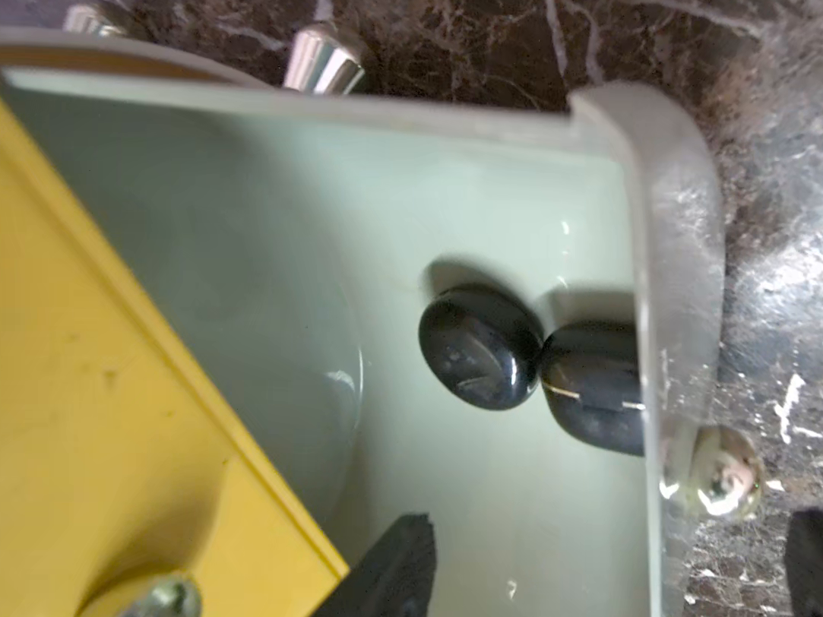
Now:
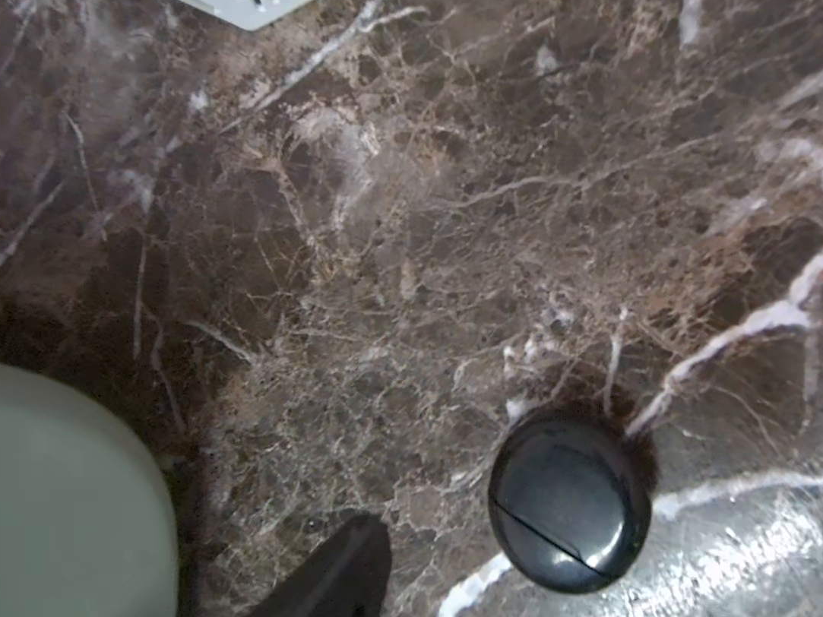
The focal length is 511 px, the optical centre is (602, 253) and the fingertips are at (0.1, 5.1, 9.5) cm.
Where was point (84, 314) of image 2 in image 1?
[472, 29]
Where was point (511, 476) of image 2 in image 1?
out of view
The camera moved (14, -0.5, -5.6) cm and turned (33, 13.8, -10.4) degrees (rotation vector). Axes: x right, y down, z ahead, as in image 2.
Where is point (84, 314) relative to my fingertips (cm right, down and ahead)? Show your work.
In image 1: (472, 29)
Lens distortion: small
Corrected for the turn = (472, 29) rotated by (-33, -13.8, 10.4) degrees = (363, 300)
Parallax in x = 363 - 84 = 279 px
Pixels from centre = 363 - 602 = -239 px
Depth = (focal length × move right - pixels from centre × move ahead) / parallax = (511 × 14 - (-239) × (-5.6)) / 279 = (7154 - 1338.4) / 279 = 5815.6 / 279 = 20.8 cm
Right of the camera ≈ -21.2 cm
Down from the camera ≈ 2.3 cm
From the fingertips = (right, down, depth) - fingertips = (-21.2, 2.3, 20.8) - (0.1, 5.1, 9.5) = (-21.3, -2.8, 11.3) cm
Would the fingertips close on that exact spot? no
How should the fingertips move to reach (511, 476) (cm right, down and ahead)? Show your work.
In image 1: out of view, so can't triangulate
Estimated depth ≈ 14.8 cm
Right of the camera ≈ -2.7 cm
Down from the camera ≈ 6.0 cm
From the fingertips = (right, down, depth) - fingertips = (-2.7, 6.0, 14.8) - (0.1, 5.1, 9.5) = (-2.8, 0.9, 5.3) cm
Would the fingertips close on that exact spot? no
